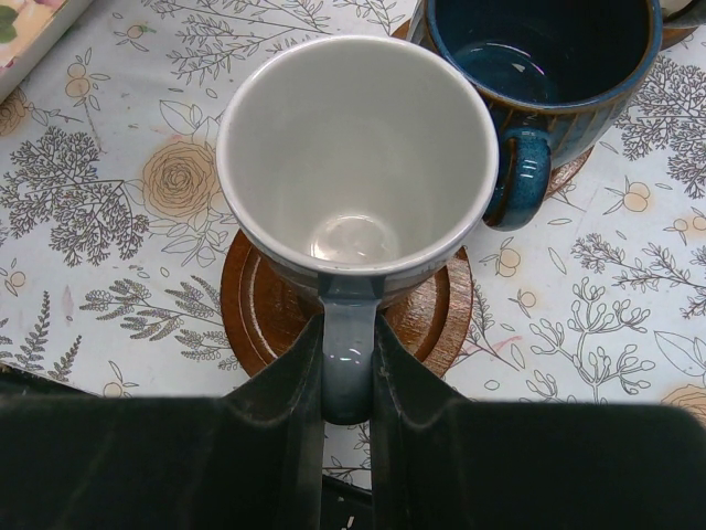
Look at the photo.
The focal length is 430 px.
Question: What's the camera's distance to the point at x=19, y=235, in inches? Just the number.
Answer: 8

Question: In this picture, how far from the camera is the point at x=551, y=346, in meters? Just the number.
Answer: 0.19

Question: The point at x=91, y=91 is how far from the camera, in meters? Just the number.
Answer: 0.22

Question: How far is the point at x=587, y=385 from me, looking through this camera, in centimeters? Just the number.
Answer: 19

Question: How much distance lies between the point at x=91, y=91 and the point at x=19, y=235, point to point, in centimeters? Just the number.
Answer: 8

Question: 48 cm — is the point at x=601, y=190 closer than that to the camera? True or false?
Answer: True.

